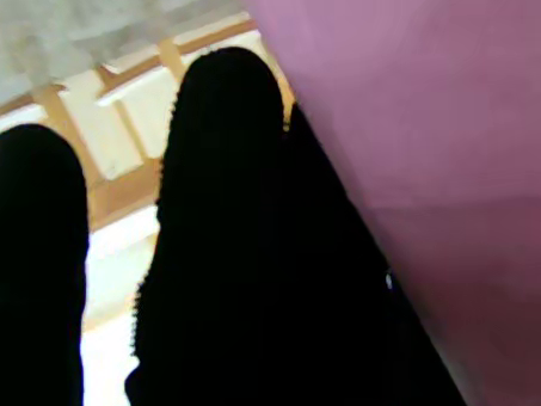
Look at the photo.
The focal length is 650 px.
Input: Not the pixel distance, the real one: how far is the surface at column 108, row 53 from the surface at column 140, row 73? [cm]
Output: My estimate is 2.9 cm.
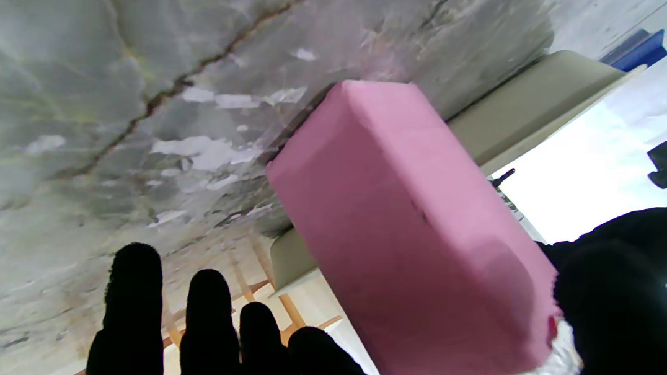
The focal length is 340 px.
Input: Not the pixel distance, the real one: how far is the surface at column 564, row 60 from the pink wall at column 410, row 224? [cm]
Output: My estimate is 20.8 cm.
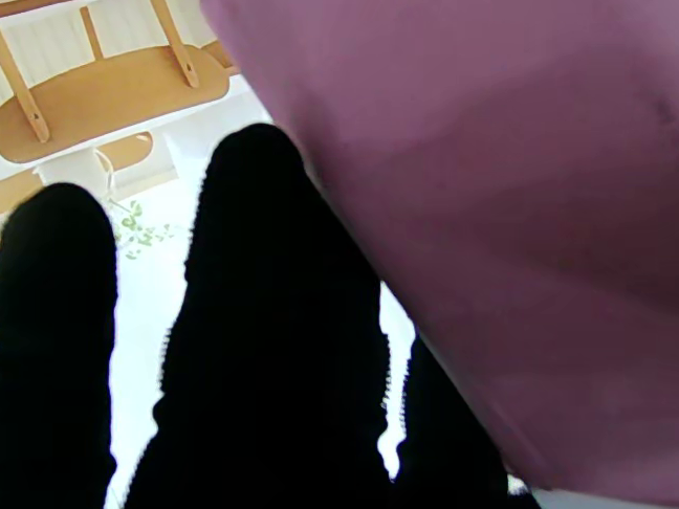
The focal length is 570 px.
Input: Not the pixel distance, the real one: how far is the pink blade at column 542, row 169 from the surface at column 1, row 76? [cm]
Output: My estimate is 44.2 cm.
